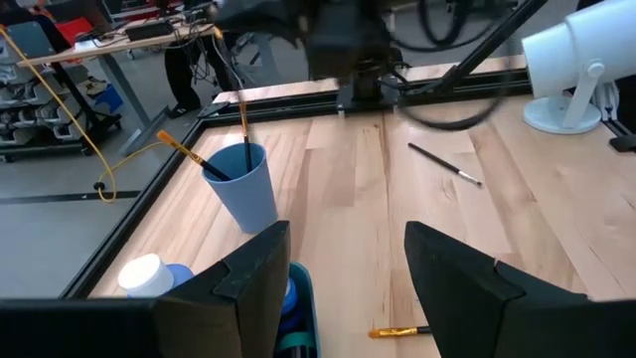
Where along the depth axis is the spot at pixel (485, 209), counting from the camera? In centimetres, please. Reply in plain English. The spot at pixel (485, 209) lies at roughly 41 cm from the camera.
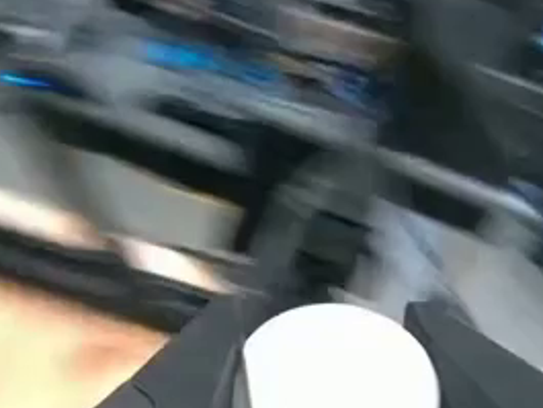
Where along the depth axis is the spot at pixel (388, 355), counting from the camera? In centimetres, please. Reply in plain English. The spot at pixel (388, 355) lies at roughly 9 cm from the camera.
